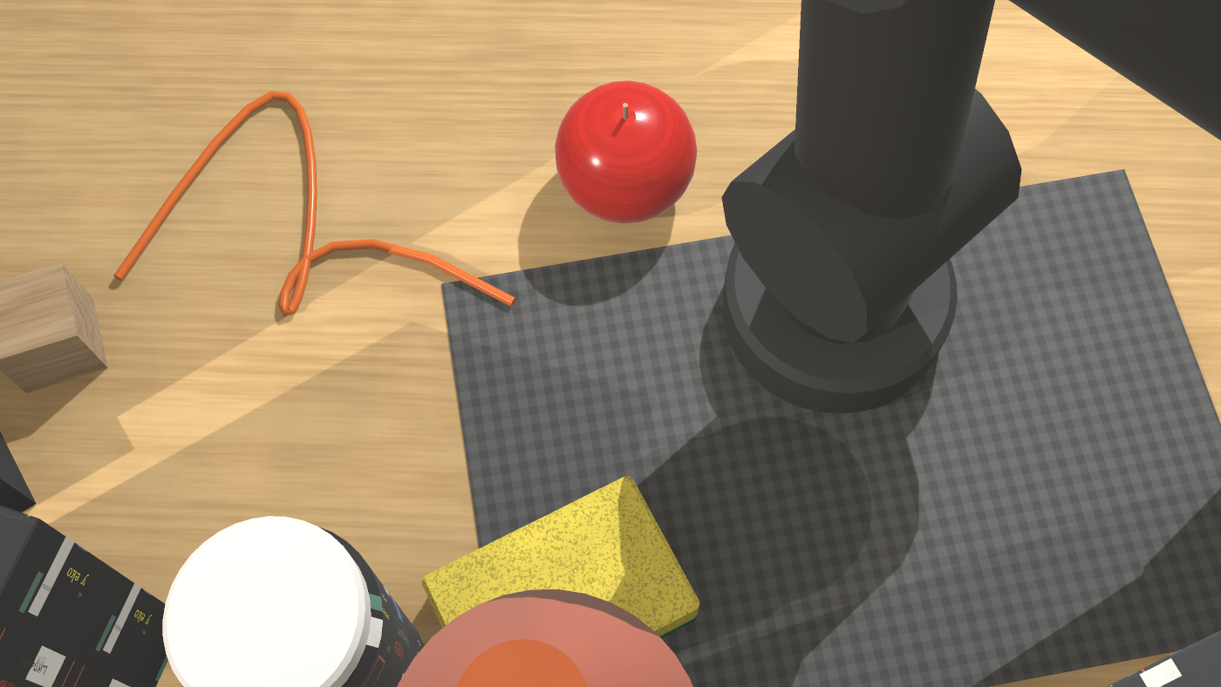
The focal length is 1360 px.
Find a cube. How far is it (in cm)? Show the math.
Position in the image: (48, 329)
Edges: (27, 272), (61, 382)
Size in the image = √((61 - 27)² + (382 - 272)²) = 115 px
Physical size ≈ 5.5 cm
Distance from the camera = focal length · physical size / size in the image = 1360 · 5.5 / 115 = 65.0 cm
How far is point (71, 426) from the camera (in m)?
0.653
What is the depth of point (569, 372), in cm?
65.9
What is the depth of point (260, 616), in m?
0.470
